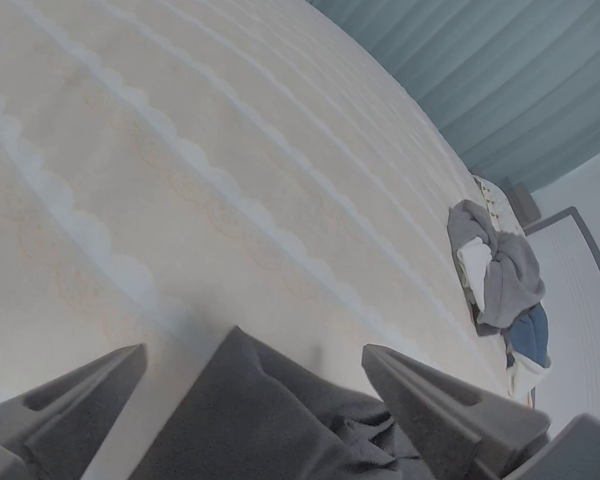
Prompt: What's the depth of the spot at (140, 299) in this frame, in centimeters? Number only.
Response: 9

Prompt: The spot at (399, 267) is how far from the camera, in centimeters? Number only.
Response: 23

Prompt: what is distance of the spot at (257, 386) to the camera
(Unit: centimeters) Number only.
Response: 9

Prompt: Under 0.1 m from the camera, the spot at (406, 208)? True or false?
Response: False

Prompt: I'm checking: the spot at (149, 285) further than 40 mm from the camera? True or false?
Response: True

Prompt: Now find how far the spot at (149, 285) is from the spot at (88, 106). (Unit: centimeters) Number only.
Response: 12

